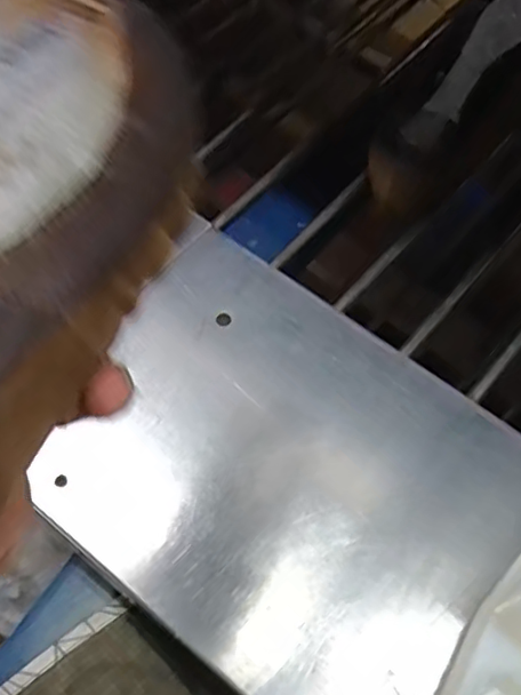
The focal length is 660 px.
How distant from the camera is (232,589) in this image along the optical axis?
15.13 inches

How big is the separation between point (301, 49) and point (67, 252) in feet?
3.144

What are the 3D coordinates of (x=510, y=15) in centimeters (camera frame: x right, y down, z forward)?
(21.1, -27.6, 58.9)

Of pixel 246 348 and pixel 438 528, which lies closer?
pixel 438 528

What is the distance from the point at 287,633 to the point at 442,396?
188mm

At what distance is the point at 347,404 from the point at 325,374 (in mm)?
27

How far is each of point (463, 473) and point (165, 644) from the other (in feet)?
0.827

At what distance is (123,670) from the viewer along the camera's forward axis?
45.7cm

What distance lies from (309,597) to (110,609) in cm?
17.1

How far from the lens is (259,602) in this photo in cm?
37.9

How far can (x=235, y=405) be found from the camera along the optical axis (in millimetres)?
449

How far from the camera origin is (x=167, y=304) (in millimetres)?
482

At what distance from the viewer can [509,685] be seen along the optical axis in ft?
1.011

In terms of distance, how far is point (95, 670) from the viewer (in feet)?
1.479

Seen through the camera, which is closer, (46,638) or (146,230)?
(146,230)

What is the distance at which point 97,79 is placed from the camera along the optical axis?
0.613 ft

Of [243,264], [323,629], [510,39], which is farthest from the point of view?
[510,39]

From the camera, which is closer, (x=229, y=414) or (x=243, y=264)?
(x=229, y=414)

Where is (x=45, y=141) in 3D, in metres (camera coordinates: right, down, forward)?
(-0.050, -0.048, 0.164)

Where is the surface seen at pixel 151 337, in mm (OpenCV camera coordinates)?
(-75, -5, 461)

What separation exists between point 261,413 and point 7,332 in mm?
324

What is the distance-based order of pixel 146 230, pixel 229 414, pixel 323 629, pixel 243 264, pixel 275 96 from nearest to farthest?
pixel 146 230
pixel 323 629
pixel 229 414
pixel 243 264
pixel 275 96

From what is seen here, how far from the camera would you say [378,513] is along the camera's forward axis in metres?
0.407
